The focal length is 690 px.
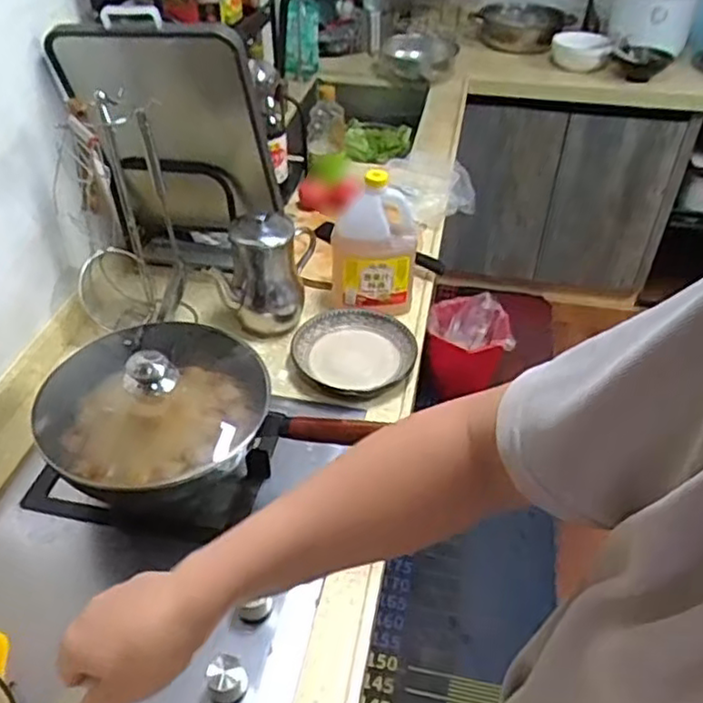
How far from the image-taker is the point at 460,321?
1961mm

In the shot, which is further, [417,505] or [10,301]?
[10,301]

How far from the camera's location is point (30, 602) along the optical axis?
0.83m

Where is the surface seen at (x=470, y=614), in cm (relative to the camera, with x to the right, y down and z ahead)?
(27.3, 60.2, 156.8)

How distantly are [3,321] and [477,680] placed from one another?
1201mm

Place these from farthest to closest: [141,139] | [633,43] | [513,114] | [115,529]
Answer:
1. [513,114]
2. [633,43]
3. [141,139]
4. [115,529]

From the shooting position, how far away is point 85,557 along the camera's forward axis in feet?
2.79

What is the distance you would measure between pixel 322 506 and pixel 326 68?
2.14m

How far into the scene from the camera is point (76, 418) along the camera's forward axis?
2.934ft

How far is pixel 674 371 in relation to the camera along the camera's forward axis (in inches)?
12.23

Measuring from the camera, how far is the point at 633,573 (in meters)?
0.32

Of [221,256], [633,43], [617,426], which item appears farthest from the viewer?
[633,43]

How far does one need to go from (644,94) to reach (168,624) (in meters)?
1.91

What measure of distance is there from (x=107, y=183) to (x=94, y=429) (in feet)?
1.33

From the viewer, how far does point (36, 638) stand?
0.80m

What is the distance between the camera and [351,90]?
2169 mm

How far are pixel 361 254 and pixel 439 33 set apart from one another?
1.50 meters

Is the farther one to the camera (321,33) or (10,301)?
(321,33)

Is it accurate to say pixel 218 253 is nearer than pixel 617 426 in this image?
No

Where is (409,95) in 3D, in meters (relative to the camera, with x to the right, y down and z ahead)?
(0.177, -0.787, 2.108)

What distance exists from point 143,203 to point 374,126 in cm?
108.6

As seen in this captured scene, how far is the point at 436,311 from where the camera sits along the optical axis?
2130 millimetres

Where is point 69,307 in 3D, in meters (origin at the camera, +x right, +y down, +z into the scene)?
(-0.453, -0.071, 1.101)
